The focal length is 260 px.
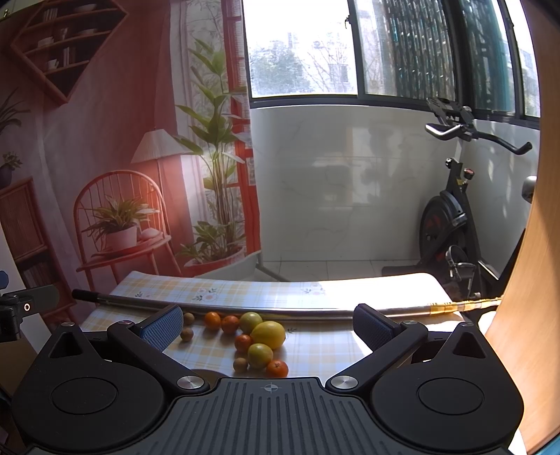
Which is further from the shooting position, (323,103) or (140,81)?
(323,103)

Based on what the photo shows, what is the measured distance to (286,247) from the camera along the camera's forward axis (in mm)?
1693

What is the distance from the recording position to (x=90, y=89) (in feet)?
2.328

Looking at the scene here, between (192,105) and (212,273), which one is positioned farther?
(212,273)

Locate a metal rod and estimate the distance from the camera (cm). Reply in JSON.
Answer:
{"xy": [244, 309], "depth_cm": 55.9}

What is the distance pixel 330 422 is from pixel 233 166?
1.280m

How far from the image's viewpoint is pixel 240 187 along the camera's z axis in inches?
51.10

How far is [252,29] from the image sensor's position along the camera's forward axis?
1231 millimetres

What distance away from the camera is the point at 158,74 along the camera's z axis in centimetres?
85.6

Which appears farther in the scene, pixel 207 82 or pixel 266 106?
pixel 266 106

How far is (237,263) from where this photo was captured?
1408mm

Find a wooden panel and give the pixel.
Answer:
[521, 315]

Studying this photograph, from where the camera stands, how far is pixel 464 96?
1148 millimetres

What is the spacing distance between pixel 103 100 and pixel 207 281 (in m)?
0.822

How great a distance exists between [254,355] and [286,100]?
1443 mm

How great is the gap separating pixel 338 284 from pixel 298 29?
152.9 centimetres

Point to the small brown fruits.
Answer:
[187, 335]

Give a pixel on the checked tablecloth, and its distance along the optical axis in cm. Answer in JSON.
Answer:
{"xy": [315, 344], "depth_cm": 48.4}

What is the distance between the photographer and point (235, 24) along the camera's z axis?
3.138ft

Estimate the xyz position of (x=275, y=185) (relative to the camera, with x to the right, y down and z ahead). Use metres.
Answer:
(0.042, -0.351, 1.524)

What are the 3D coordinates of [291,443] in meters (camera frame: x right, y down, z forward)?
(0.005, 0.038, 0.040)
